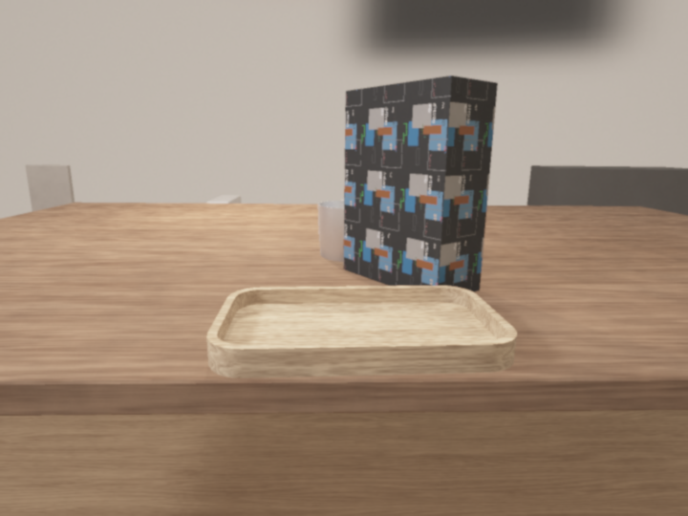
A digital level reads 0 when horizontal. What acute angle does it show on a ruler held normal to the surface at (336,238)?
3 degrees

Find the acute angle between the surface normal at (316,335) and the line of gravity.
0 degrees

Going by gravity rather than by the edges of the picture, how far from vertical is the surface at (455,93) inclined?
0 degrees

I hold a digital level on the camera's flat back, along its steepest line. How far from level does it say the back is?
76 degrees

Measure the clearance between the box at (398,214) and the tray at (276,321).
0.010 meters

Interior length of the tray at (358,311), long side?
0.248 meters

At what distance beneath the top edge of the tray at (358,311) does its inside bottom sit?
0.017 meters

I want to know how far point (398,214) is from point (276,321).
0.212 meters

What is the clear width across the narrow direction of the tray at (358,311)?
0.143 meters

